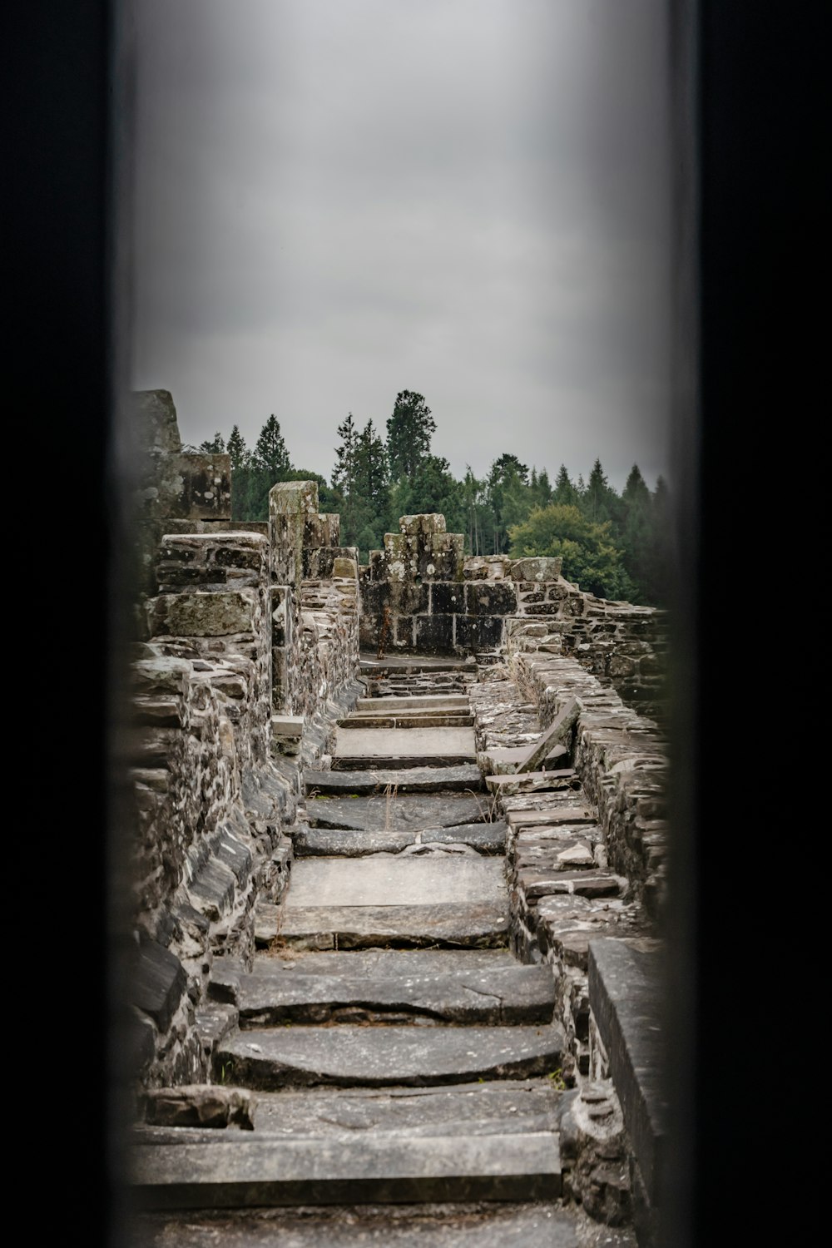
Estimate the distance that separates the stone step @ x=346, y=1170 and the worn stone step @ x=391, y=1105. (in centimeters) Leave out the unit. 56.8
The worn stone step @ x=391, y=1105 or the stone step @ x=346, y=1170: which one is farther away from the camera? worn stone step
